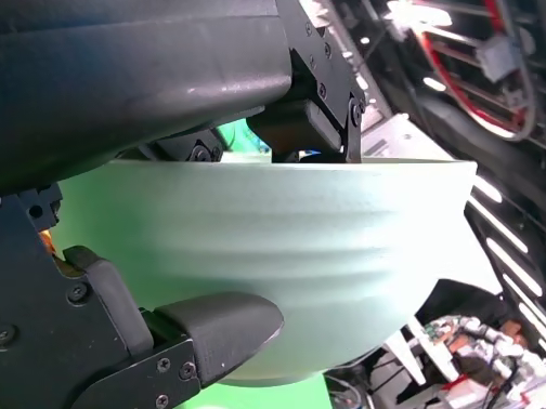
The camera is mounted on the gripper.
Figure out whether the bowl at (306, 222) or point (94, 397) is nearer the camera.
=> Point (94, 397)
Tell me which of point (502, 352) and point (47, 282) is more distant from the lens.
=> Point (502, 352)
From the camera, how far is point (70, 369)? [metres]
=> 0.068m
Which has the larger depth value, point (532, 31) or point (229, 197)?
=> Point (532, 31)
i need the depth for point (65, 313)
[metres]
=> 0.068m
